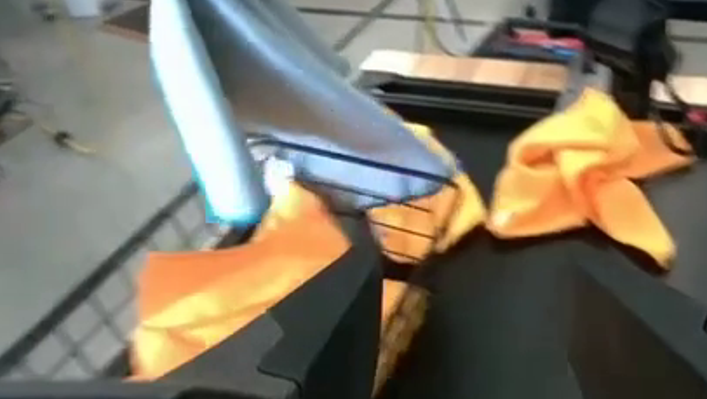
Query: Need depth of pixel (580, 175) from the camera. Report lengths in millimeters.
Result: 548 mm.
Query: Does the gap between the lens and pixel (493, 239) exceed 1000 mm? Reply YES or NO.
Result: NO.
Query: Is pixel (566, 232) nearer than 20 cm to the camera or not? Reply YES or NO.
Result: NO.
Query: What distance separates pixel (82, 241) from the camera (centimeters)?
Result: 210.0 cm.
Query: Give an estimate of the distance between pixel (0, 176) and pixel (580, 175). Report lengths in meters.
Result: 2.585 m.
